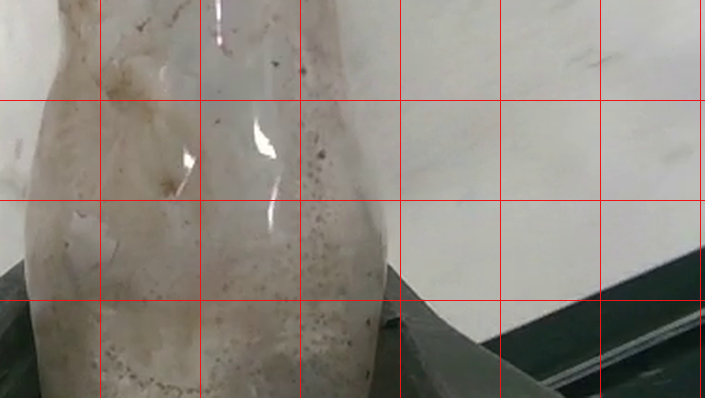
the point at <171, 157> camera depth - 9 centimetres.
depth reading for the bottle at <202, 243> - 9 centimetres.
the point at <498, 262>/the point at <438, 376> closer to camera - The point at <438, 376>.
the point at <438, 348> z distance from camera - 10 centimetres.
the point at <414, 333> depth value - 11 centimetres.
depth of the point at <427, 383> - 9 centimetres.
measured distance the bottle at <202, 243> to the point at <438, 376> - 3 centimetres.
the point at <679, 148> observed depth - 29 centimetres.
